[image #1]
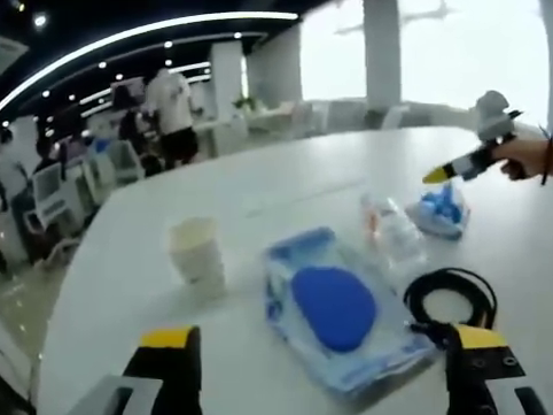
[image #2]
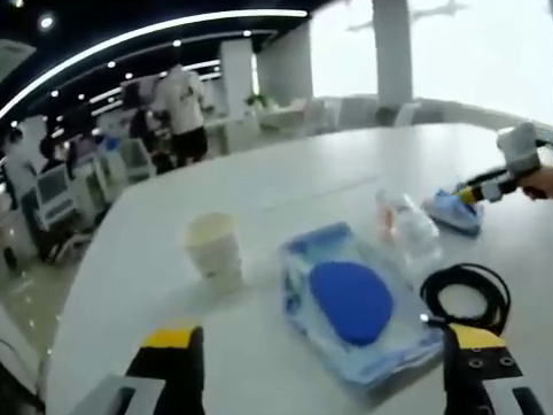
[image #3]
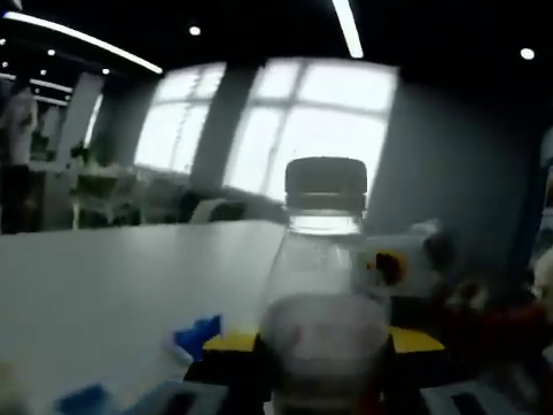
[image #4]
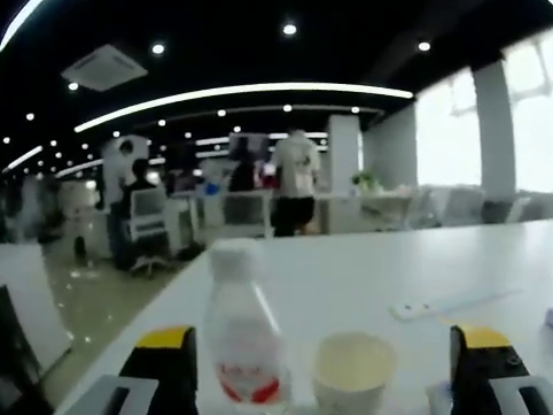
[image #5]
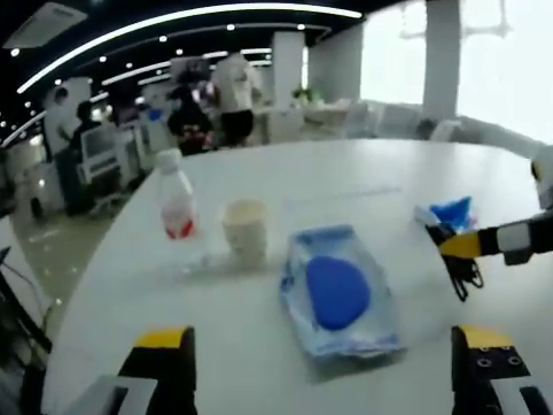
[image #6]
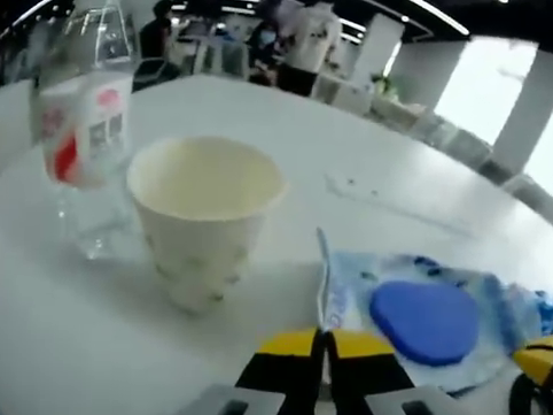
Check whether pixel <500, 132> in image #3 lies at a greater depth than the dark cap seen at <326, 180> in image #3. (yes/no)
yes
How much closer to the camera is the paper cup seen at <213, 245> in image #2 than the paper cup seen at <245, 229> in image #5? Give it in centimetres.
6.2 centimetres
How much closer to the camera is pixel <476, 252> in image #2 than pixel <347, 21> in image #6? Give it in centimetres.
389.3 centimetres
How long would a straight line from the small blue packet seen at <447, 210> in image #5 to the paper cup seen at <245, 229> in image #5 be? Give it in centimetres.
37.1 centimetres
